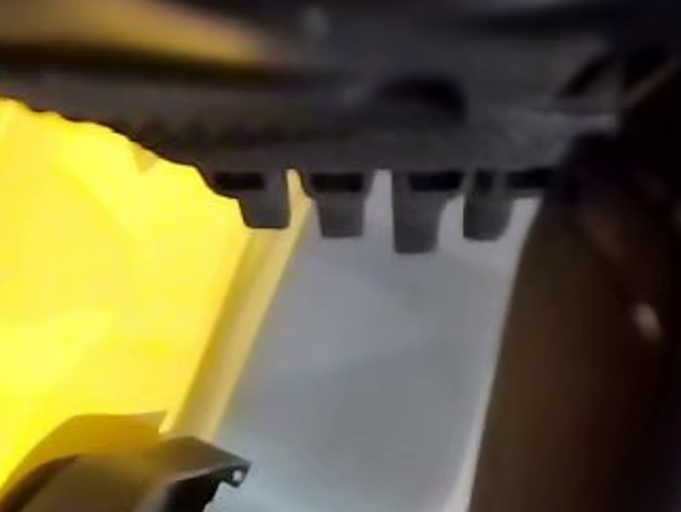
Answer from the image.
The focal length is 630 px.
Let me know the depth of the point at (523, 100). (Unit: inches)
2.1 in
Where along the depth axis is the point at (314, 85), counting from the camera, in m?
0.054 m
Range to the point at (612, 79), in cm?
5.2 cm
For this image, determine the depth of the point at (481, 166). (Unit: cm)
7.0 cm
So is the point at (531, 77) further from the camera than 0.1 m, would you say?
no
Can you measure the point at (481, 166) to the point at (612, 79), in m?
0.020 m
